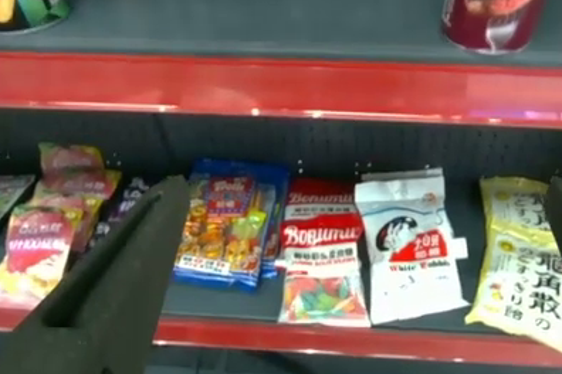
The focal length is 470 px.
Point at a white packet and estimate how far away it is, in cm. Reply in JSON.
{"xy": [413, 245], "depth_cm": 68.1}
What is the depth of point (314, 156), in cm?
80.5
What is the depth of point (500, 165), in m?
0.79
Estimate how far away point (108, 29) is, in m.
0.36
